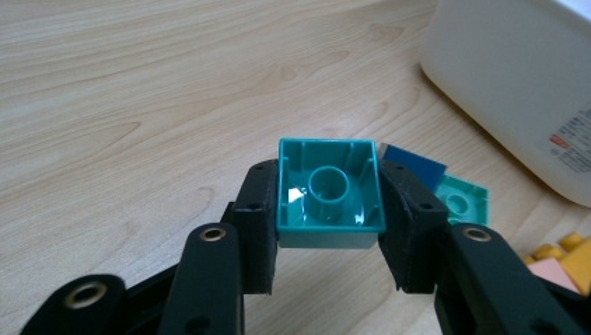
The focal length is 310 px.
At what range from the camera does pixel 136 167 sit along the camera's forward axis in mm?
168

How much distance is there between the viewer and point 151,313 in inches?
2.44

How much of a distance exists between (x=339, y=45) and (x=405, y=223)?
0.674ft

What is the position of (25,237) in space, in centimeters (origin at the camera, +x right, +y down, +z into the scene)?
(-12.6, 3.3, 14.2)

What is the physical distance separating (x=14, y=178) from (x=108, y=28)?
130 millimetres

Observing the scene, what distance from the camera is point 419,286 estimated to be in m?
0.077

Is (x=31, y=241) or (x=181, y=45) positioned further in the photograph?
(x=181, y=45)

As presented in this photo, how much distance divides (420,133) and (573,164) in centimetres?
8.1

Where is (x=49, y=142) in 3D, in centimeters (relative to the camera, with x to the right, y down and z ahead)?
(-13.8, -1.4, 17.0)

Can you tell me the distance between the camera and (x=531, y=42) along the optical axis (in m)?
0.156

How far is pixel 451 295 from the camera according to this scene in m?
0.068

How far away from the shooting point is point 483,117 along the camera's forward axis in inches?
7.80

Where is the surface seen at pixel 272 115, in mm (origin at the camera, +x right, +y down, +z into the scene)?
(-15, -34, 199)

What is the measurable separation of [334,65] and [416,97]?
6.6cm

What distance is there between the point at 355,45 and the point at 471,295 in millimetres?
229

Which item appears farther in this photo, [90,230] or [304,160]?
[90,230]

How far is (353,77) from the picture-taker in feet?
0.748

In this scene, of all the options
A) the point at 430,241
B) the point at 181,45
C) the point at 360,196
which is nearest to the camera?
the point at 430,241

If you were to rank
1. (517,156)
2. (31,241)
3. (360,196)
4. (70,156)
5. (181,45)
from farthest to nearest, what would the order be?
1. (181,45)
2. (517,156)
3. (70,156)
4. (31,241)
5. (360,196)

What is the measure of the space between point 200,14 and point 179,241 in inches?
7.52

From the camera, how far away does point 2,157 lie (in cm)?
16.2

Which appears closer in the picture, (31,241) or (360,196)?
(360,196)

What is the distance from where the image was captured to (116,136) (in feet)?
0.581
